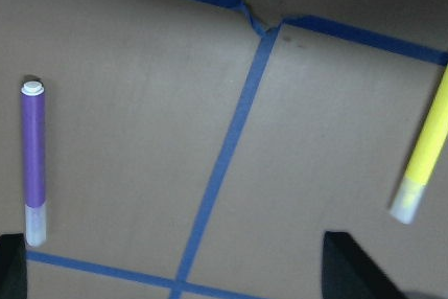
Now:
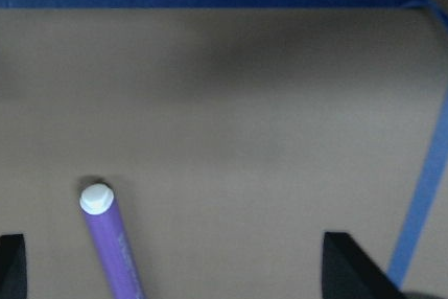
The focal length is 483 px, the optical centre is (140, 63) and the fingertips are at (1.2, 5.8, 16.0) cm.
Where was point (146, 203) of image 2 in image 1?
[63, 103]
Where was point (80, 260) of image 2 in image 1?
[8, 138]
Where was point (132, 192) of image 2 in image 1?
[55, 94]
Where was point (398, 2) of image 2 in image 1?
[229, 5]
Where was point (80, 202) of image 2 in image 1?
[21, 88]
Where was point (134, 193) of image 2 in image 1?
[56, 95]
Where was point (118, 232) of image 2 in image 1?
[40, 116]
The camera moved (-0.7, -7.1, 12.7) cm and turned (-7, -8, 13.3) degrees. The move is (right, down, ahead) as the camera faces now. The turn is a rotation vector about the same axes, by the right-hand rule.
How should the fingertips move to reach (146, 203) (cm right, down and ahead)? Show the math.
In image 1: (63, 103)
Lens distortion: small
Without the rotation = (63, 103) rotated by (7, 8, -13.3) degrees = (135, 53)
Shift in y = 53 − 203 = -150 px
Pixels from centre = 53 − 63 = -10 px
Depth = (focal length × move down − pixels from centre × move ahead) ÷ shift = (483 × (-7.1) − (-10) × 12.7) ÷ (-150) = (-3429.3 − (-127)) ÷ (-150) = -3302.3 ÷ (-150) = 22.0 cm
Right of the camera = (x − centre x) × depth ÷ focal length = (146 − 140) × 22.0 ÷ 483 = 0.3 cm
Down from the camera = (y − centre y) × depth ÷ focal length = (203 − 63) × 22.0 ÷ 483 = 6.4 cm
From the fingertips = (right, down, depth) − fingertips = (0.3, 6.4, 22.0) − (1.2, 5.8, 16.0) = (-0.9, 0.6, 6.0) cm
Is that point where the fingertips would close? no
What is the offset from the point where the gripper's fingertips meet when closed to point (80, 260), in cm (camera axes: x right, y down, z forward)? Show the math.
In image 1: (8, 138)
Lens distortion: small
Without the rotation = (8, 138) rotated by (7, 8, -13.3) degrees = (92, 97)
Shift in y = 97 − 260 = -163 px
Pixels from centre = 97 − 63 = 34 px
Depth = (focal length × move down − pixels from centre × move ahead) ÷ shift = (483 × (-7.1) − 34 × 12.7) ÷ (-163) = (-3429.3 − 431.8) ÷ (-163) = -3861.1 ÷ (-163) = 23.7 cm
Right of the camera = (x − centre x) × depth ÷ focal length = (80 − 140) × 23.7 ÷ 483 = -2.9 cm
Down from the camera = (y − centre y) × depth ÷ focal length = (260 − 63) × 23.7 ÷ 483 = 9.7 cm
From the fingertips = (right, down, depth) − fingertips = (-2.9, 9.7, 23.7) − (1.2, 5.8, 16.0) = (-4.1, 3.9, 7.7) cm
Is that point where the fingertips would close? no
